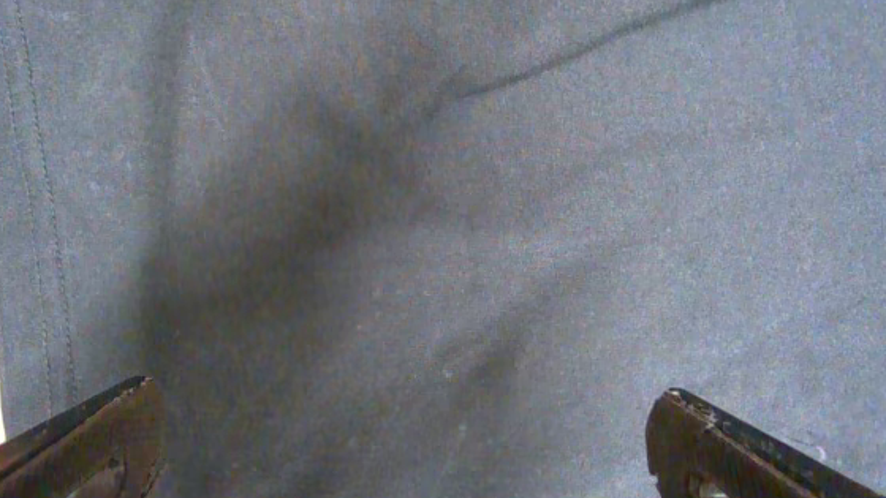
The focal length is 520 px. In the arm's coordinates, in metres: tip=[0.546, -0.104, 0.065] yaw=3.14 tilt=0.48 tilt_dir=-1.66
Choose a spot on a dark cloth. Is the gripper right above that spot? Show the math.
Dark cloth: pixel (431, 192)
Spot straight below the gripper: (396, 338)
Gap right in the image ~ 0.011 m
Gap up in the image ~ 0.046 m
Image right, in the arm's axes = (cos(yaw), sin(yaw)) = (cos(3.14), sin(3.14)) = (-1.000, 0.002)
Image up, in the arm's axes = (-sin(yaw), cos(yaw)) = (-0.002, -1.000)
Move = gap right * image right + gap up * image up = 0.011 * (-1.000, 0.002) + 0.046 * (-0.002, -1.000) = (-0.011, -0.046) m
Goal = tip + move = (0.546, -0.104) + (-0.011, -0.046) = (0.535, -0.150) m
Length of the move = sqrt((-0.011)**2 + (-0.046)**2) = 0.047 m
Lined up (within 0.02 m)? 0.047 >= 0.02, so no
